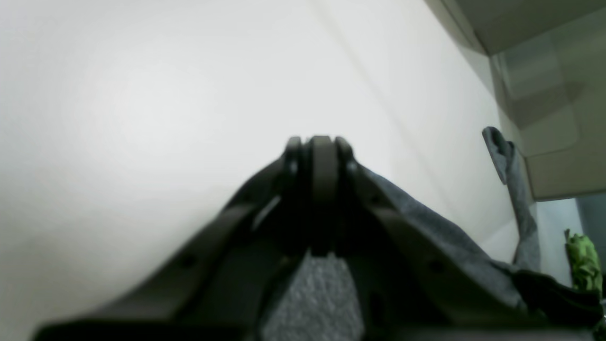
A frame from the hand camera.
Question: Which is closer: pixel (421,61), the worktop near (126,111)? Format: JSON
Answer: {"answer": "worktop near (126,111)"}

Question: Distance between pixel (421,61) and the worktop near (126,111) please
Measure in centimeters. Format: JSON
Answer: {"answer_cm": 35.4}

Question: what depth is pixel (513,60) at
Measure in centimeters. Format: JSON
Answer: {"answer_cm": 70.8}

